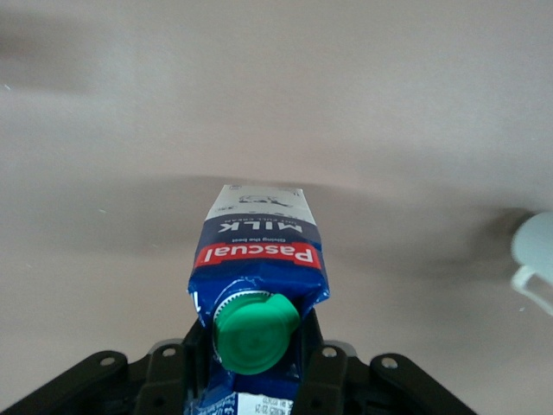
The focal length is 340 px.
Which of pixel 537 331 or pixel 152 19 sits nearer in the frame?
pixel 152 19

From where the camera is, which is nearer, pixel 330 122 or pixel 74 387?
pixel 74 387

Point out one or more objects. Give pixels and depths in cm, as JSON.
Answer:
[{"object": "green cap", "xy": [253, 332], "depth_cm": 13.0}]

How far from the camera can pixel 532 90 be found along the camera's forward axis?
0.390 metres

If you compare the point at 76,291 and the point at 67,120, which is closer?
the point at 67,120

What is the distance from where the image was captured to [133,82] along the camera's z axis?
0.364 meters

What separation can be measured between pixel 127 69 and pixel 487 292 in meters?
0.532

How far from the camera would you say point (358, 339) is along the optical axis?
0.464 metres

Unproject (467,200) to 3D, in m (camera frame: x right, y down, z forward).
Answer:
(0.237, -0.014, 0.420)

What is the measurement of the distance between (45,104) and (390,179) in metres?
0.404

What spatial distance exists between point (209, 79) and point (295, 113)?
0.102 m

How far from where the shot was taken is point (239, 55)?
36.3cm

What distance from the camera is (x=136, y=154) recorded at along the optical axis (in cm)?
38.4

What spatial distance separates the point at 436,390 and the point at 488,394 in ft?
1.772

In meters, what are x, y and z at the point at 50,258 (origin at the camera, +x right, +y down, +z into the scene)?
(-0.283, 0.058, 0.410)

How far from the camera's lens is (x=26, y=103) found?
0.364m

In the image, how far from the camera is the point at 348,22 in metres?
0.360

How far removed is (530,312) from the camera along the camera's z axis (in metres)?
0.469
